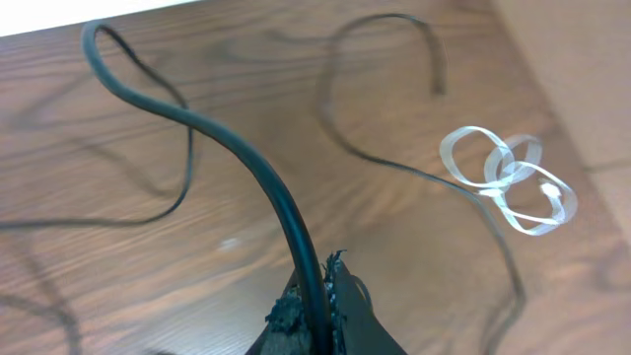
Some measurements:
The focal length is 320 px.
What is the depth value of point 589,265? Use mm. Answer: 449 mm
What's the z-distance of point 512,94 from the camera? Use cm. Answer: 50.0 cm
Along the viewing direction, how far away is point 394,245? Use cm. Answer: 39.7 cm
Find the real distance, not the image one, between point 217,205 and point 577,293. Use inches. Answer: 19.4 in
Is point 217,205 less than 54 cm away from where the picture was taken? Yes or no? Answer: yes
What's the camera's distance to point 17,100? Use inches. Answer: 13.6 in
